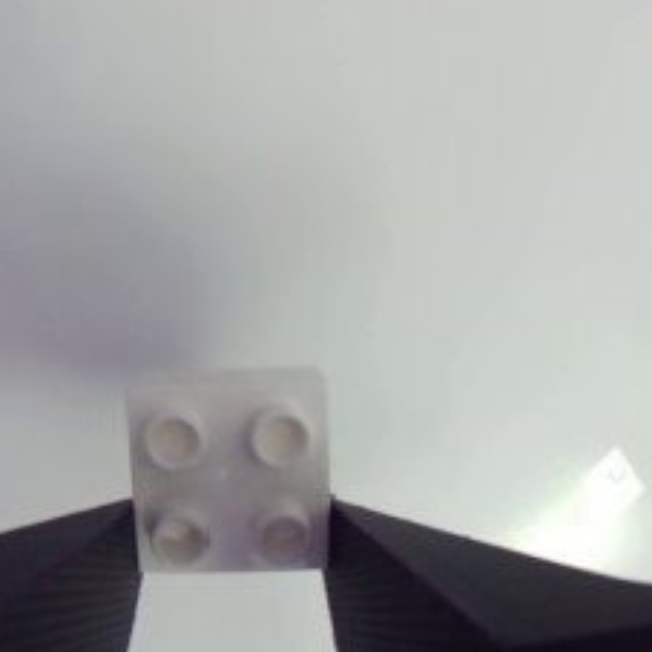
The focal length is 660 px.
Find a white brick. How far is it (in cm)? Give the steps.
Position in the image: (231, 469)
Opposite edges: (133, 477), (328, 466)
Apparent size = √((328 - 133)² + (477 - 466)²) = 195 px
Physical size ≈ 2.9 cm
Depth = focal length · physical size / apparent size = 660 · 2.9 / 195 = 9.8 cm
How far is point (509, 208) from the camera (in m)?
0.163
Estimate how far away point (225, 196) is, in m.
0.167
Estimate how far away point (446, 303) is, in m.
0.165
